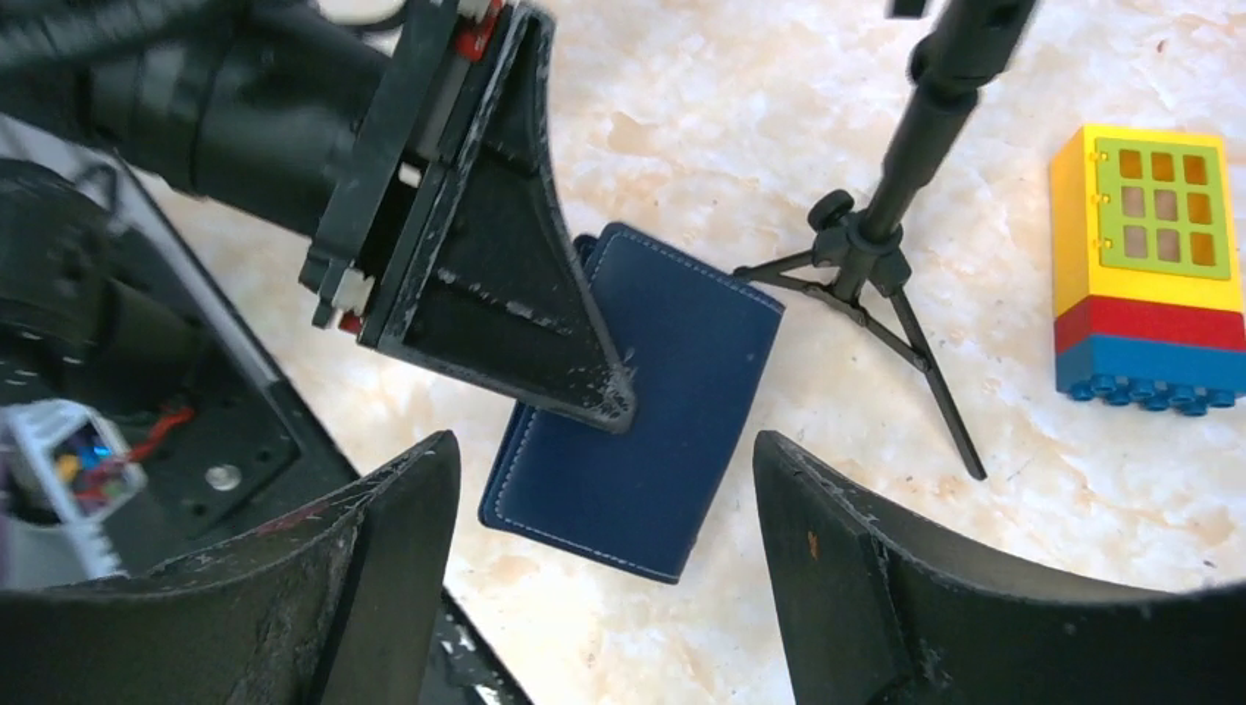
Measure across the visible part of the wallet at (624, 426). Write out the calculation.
True size ≈ 10.2 cm
Endpoints: (578, 553), (688, 256)
Size in the image = √((688 − 578)² + (553 − 256)²) = 317 px
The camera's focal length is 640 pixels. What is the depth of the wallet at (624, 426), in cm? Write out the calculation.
Distance = focal length × true size ÷ size in the image = 640 × 10.2 ÷ 317 = 20.6 cm
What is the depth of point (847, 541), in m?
0.090
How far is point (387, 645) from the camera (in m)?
0.100
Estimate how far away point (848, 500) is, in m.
0.101
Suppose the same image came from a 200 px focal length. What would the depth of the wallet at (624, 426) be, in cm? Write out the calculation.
Distance = focal length × true size ÷ size in the image = 200 × 10.2 ÷ 317 = 6.4 cm
